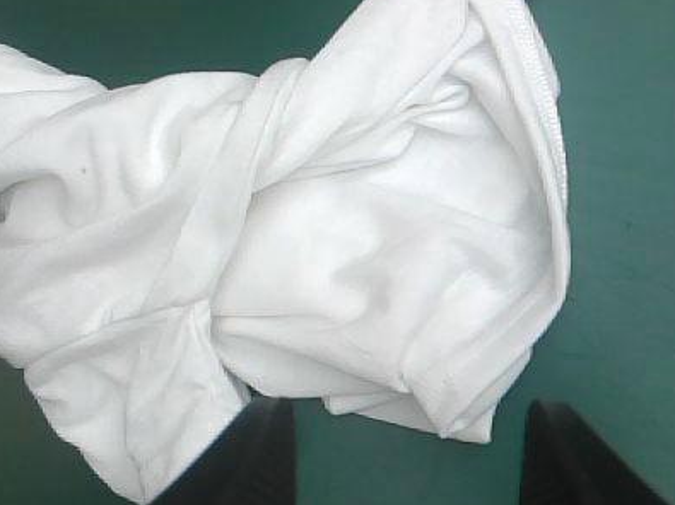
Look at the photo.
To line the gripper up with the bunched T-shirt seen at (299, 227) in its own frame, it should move 4.2 cm to the left and 4.4 cm down.
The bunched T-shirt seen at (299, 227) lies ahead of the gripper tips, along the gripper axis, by 21.8 cm.
